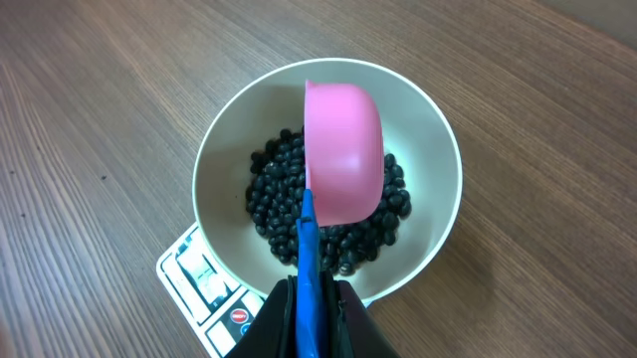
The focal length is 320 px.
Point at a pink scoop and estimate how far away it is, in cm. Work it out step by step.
Location: (343, 132)
Endpoints: (306, 153), (382, 150)
Span in pixels = √((382 − 306)² + (153 − 150)²) = 76 px
Physical span ≈ 3.4 cm
Distance = focal length × physical span / span in pixels = 320 × 3.4 / 76 = 14.3 cm
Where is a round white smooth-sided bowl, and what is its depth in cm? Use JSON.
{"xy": [264, 109], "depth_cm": 24.9}
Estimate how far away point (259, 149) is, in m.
0.264
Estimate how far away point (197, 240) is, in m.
0.283
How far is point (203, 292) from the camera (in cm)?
26.8
